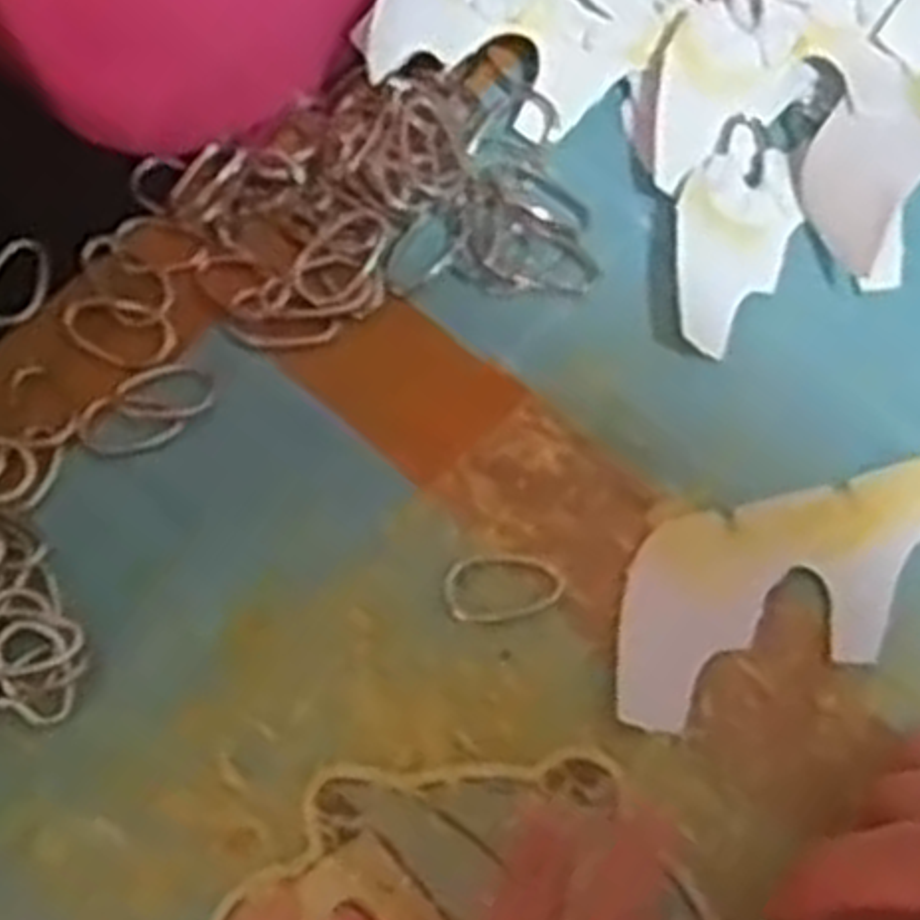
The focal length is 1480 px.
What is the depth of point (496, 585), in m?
0.416
